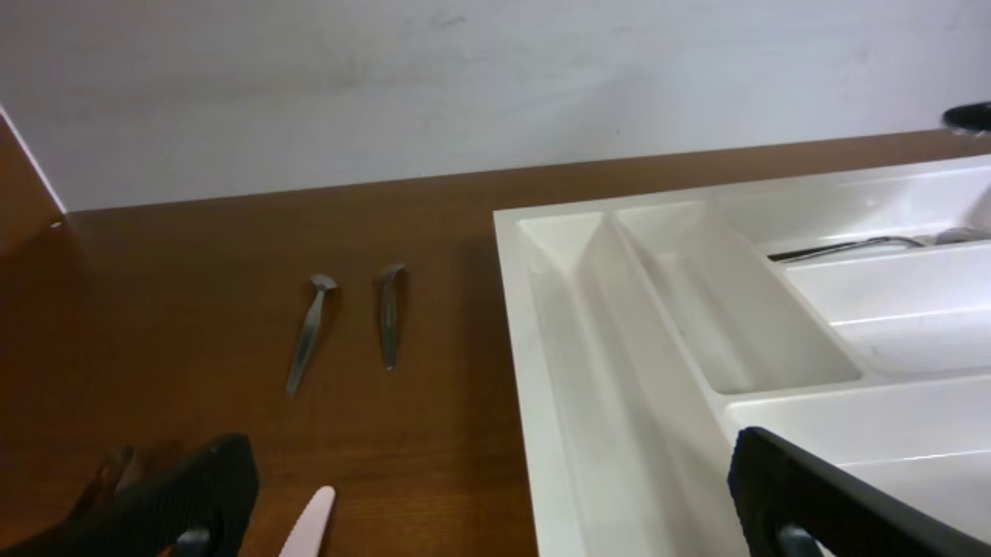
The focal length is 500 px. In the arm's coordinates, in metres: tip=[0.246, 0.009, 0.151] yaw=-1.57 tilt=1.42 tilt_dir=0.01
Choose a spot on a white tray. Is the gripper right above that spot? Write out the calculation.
White tray: at (861, 330)
Going straight down, the gripper lands: below the picture
Gap right in the picture ≈ 0.235 m
Gap up in the picture ≈ 0.200 m
Picture right, in the arm's axes = (cos(yaw), sin(yaw)) = (cos(-1.57), sin(-1.57)) = (0.001, -1.000)
Picture up, in the arm's axes = (-sin(yaw), cos(yaw)) = (1.000, 0.001)
Move = gap right · picture right + gap up · picture up = 0.235 · (0.001, -1.000) + 0.200 · (1.000, 0.001) = (0.200, -0.235) m
New position = tip + move = (0.246, 0.009) + (0.200, -0.235) = (0.446, -0.226) m
Length of the move = √(0.200² + (-0.235)²) = 0.309 m
Lined up (within 0.02 m)? 0.309 ≥ 0.02, so no
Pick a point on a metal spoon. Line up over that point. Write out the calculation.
Metal spoon: at (325, 283)
Going straight down, the gripper lands: below the picture
Gap right in the picture ≈ -0.160 m
Gap up in the picture ≈ 0.295 m
Picture right, in the arm's axes = (cos(yaw), sin(yaw)) = (cos(-1.57), sin(-1.57)) = (0.001, -1.000)
Picture up, in the arm's axes = (-sin(yaw), cos(yaw)) = (1.000, 0.001)
Move = gap right · picture right + gap up · picture up = -0.160 · (0.001, -1.000) + 0.295 · (1.000, 0.001) = (0.295, 0.160) m
New position = tip + move = (0.246, 0.009) + (0.295, 0.160) = (0.541, 0.169) m
Length of the move = √(0.295² + 0.160²) = 0.336 m
Lined up to begin with (within 0.02 m)? 0.336 ≥ 0.02, so no
